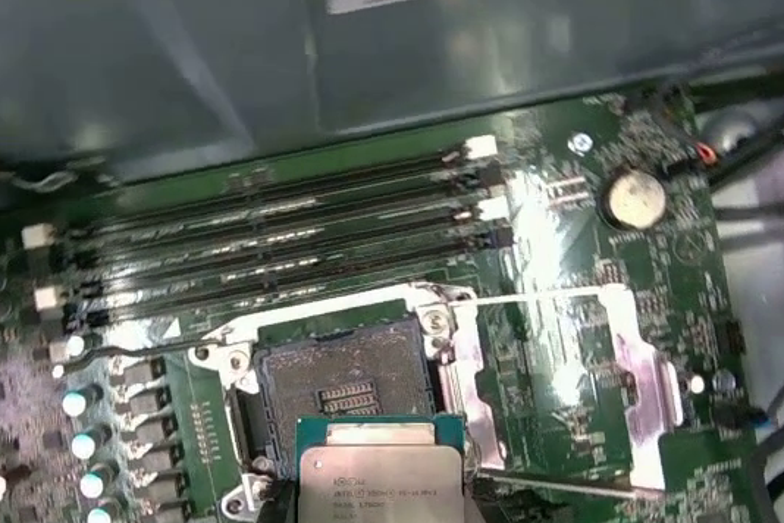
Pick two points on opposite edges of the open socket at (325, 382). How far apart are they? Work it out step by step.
Physical size ≈ 6.9 cm
Opposite edges: (243, 419), (423, 339)
Apparent size = √((423 - 243)² + (419 - 339)²) = 197 px
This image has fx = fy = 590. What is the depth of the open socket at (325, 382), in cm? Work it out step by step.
Depth = focal length · physical size / apparent size = 590 · 6.9 / 197 = 20.7 cm
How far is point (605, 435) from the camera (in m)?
0.209
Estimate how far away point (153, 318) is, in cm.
20.5
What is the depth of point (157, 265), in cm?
20.4
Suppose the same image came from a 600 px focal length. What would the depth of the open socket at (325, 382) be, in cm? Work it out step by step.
Depth = focal length · physical size / apparent size = 600 · 6.9 / 197 = 21.0 cm
